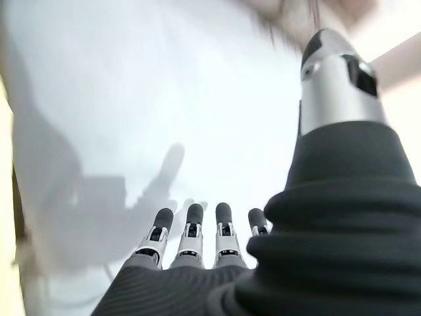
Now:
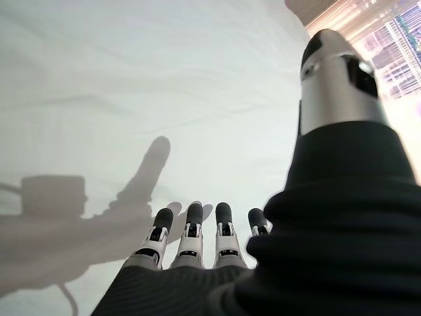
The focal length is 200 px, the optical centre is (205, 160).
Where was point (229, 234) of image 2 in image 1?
on the gripper
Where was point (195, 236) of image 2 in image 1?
on the gripper
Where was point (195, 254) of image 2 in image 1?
on the gripper
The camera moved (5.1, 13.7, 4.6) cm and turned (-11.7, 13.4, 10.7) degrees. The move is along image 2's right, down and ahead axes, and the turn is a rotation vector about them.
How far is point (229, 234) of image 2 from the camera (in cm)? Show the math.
In image 1: it moves with the camera, so can't triangulate
Depth ≈ 11.3 cm
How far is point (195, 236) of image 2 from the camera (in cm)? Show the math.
In image 1: it moves with the camera, so can't triangulate
Depth ≈ 10.8 cm
